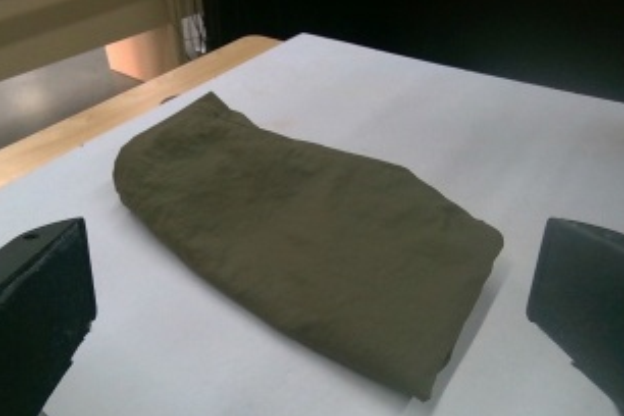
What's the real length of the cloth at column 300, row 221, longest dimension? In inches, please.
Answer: ~10.6 in
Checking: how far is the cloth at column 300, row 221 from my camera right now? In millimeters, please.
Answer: ~313 mm
